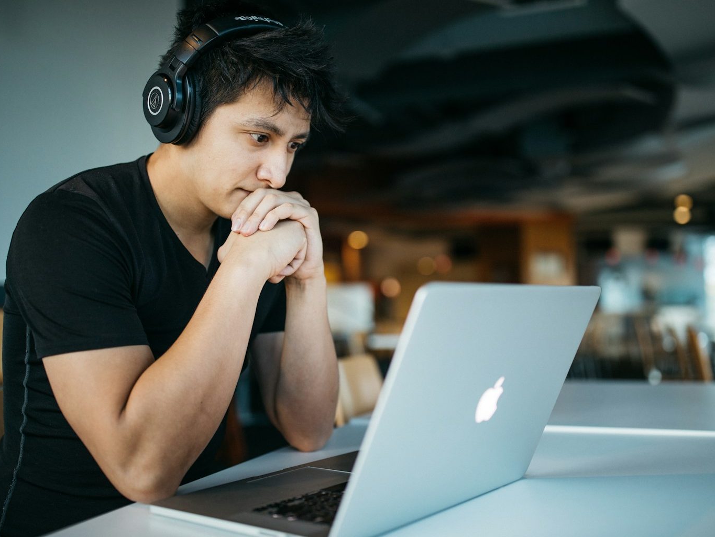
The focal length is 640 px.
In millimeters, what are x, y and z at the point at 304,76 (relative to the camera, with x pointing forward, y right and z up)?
(1152, -95, 345)

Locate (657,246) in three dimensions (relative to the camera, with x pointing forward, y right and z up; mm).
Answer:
(16063, 7666, 569)

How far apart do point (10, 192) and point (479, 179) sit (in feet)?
24.7

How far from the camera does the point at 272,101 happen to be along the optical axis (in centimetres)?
113

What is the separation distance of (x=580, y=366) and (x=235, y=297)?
9.25m

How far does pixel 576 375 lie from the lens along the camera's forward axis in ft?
29.1

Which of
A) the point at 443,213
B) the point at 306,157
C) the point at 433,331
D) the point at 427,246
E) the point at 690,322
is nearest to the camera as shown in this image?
the point at 433,331

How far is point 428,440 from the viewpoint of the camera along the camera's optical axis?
0.71m

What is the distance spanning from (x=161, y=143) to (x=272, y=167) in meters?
0.26

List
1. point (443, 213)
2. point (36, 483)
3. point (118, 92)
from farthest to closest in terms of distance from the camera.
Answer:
point (443, 213) > point (118, 92) > point (36, 483)

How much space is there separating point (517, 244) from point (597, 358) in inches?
220

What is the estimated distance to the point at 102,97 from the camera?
2355 mm

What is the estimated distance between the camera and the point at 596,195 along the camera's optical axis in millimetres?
11569

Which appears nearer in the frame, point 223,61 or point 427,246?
point 223,61

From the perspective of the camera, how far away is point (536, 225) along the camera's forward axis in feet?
47.5

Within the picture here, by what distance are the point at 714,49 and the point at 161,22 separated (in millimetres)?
4186

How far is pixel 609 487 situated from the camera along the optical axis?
0.93 m

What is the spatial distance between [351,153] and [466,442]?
8.47 metres

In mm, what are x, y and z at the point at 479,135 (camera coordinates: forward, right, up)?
(7842, 1502, 1646)

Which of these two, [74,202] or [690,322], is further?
[690,322]

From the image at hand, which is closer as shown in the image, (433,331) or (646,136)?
(433,331)

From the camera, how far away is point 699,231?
1501 centimetres

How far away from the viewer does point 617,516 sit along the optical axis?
2.61ft
